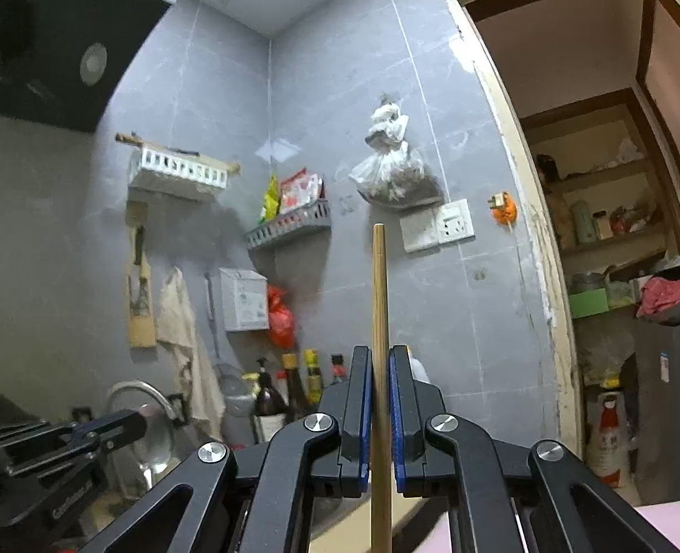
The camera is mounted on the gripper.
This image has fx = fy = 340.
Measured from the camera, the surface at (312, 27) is 1.09 metres away.
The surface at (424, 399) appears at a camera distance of 0.09 metres.
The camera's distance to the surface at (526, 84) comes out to 1.63 metres.
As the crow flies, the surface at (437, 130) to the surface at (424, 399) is 0.81 metres.
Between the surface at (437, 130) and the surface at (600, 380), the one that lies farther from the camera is the surface at (600, 380).
